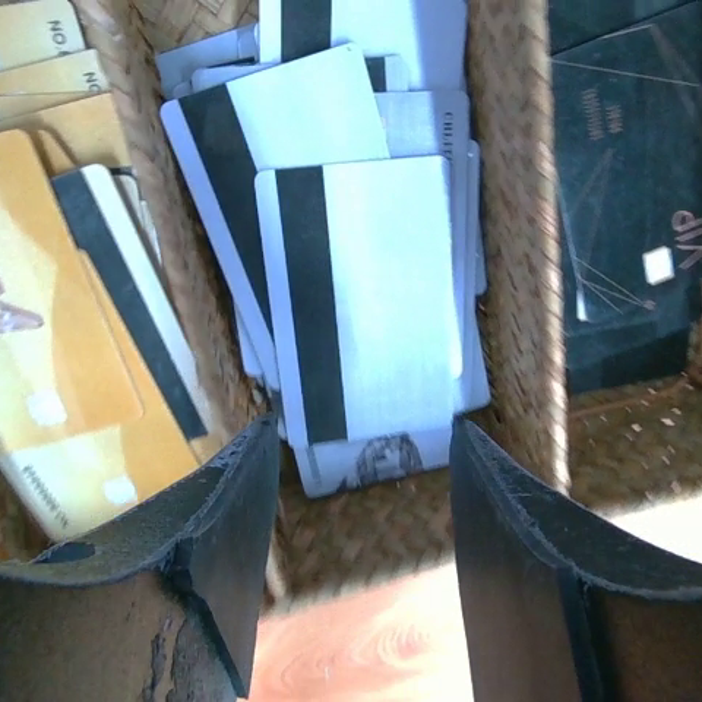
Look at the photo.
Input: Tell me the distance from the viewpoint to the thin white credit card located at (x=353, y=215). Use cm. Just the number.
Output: 17.6
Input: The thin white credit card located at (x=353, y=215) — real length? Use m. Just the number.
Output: 0.086
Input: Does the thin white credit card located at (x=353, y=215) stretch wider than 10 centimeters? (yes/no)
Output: no
